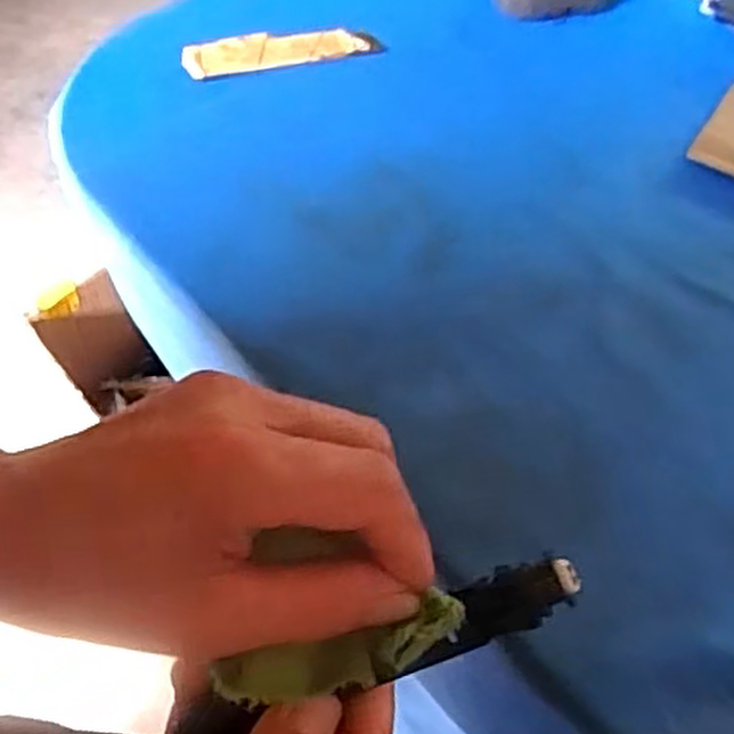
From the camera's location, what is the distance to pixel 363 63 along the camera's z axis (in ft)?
1.673

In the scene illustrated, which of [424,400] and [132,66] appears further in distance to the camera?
[132,66]

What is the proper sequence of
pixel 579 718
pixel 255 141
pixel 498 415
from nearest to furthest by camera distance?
pixel 579 718 < pixel 498 415 < pixel 255 141

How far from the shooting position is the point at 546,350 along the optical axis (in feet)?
1.334

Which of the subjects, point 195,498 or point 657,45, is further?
point 657,45

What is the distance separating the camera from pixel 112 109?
481 mm

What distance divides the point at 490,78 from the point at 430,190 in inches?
3.61

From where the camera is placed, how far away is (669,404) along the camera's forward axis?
0.392 metres

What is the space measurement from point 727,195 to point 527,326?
0.419 ft

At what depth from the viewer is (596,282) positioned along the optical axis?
0.430 metres

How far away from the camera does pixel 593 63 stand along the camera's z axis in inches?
20.73

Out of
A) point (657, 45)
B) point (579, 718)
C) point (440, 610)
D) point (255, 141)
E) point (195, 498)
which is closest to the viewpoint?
point (195, 498)

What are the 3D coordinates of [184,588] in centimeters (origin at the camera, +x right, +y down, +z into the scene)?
(-5.1, 6.2, 23.1)

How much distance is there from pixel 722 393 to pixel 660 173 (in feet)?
0.418

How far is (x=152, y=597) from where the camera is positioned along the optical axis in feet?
0.765

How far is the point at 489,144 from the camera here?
19.08 inches

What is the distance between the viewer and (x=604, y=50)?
53.2 cm

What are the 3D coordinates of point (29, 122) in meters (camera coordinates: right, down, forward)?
(-0.535, -0.373, 1.410)

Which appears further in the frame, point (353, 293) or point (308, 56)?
point (308, 56)

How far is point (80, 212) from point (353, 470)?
1195mm

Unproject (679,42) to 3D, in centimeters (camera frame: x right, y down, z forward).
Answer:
(16.6, -16.9, 53.0)

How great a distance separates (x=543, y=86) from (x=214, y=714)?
380mm

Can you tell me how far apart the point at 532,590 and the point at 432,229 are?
227 millimetres
